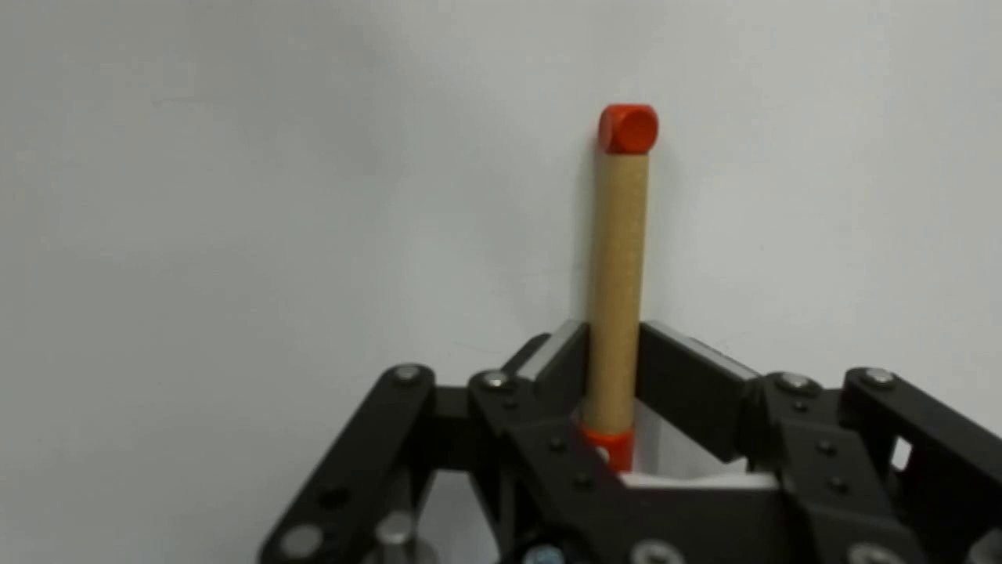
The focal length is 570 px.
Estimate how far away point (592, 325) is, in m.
0.153
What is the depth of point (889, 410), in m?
0.111
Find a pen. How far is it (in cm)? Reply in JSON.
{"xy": [620, 267], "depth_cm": 14.6}
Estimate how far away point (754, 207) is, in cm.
15.2
